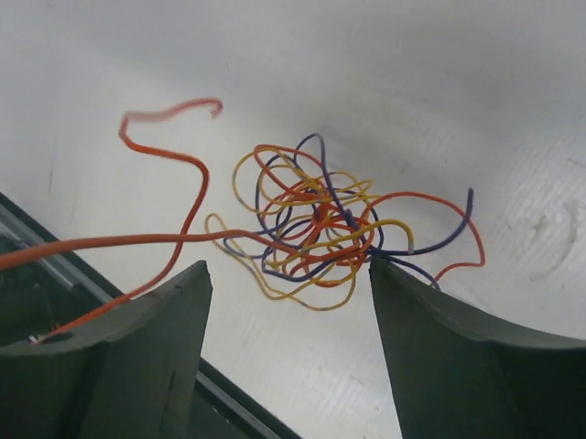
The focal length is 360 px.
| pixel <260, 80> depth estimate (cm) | 23.9 |
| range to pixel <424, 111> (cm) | 20.0 |
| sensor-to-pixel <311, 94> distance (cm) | 22.6 |
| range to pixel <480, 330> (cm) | 7.5 |
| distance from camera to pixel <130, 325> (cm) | 8.2 |
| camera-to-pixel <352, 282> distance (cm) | 23.9 |
